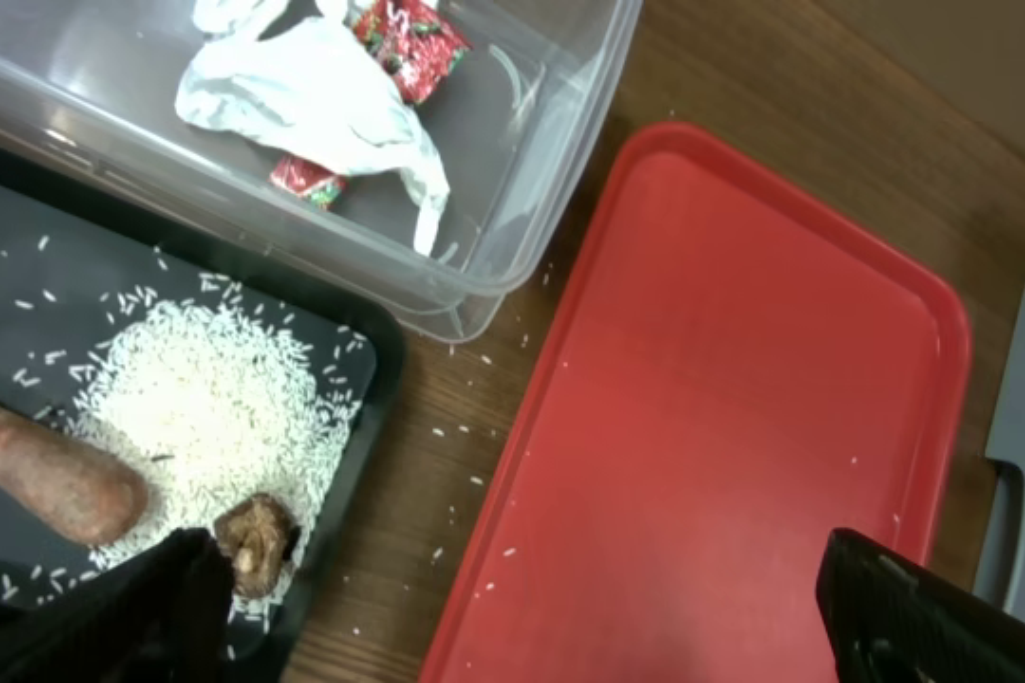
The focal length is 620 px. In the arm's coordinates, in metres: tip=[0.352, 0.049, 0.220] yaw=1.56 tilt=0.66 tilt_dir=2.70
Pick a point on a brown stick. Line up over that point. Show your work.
Brown stick: at (12, 456)
Where the gripper would land: (382, 465)
Error right in the image ≈ -0.150 m
Error up in the image ≈ 0.006 m
Image right, in the arm's axes = (cos(yaw), sin(yaw)) = (cos(1.56), sin(1.56)) = (0.011, 1.000)
Image up, in the arm's axes = (-sin(yaw), cos(yaw)) = (-1.000, 0.011)
Move = error right · image right + error up · image up = -0.150 · (0.011, 1.000) + 0.006 · (-1.000, 0.011) = (-0.008, -0.150) m
Target = tip + move = (0.352, 0.049) + (-0.008, -0.150) = (0.344, -0.101) m
Length of the move = √((-0.008)² + (-0.150)²) = 0.150 m
Lined up before the move (within 0.02 m)? 0.150 ≥ 0.02, so no
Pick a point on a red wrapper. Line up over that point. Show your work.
Red wrapper: at (407, 44)
Where the gripper would land: (382, 465)
Error right in the image ≈ 0.000 m
Error up in the image ≈ 0.211 m
Image right, in the arm's axes = (cos(yaw), sin(yaw)) = (cos(1.56), sin(1.56)) = (0.011, 1.000)
Image up, in the arm's axes = (-sin(yaw), cos(yaw)) = (-1.000, 0.011)
Move = error right · image right + error up · image up = 0.000 · (0.011, 1.000) + 0.211 · (-1.000, 0.011) = (-0.211, 0.002) m
Target = tip + move = (0.352, 0.049) + (-0.211, 0.002) = (0.141, 0.051) m
Length of the move = √((-0.211)² + 0.002²) = 0.211 m
Lined up before the move (within 0.02 m)? 0.211 ≥ 0.02, so no
